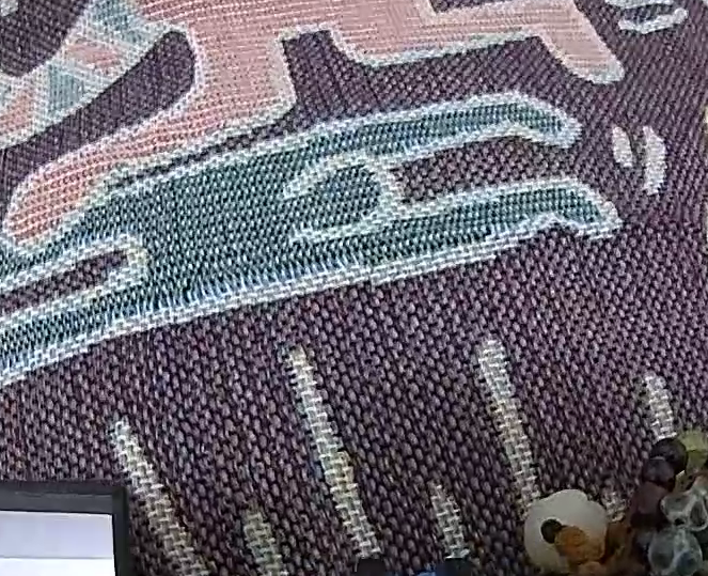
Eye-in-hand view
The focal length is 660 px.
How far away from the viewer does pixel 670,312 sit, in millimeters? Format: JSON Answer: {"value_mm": 179}
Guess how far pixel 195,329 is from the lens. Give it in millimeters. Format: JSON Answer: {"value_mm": 171}
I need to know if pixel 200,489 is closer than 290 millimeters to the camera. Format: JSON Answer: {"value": true}
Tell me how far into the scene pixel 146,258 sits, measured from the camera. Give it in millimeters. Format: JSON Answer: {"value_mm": 182}
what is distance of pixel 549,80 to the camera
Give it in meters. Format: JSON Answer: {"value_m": 0.231}
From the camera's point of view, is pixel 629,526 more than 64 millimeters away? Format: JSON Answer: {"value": true}
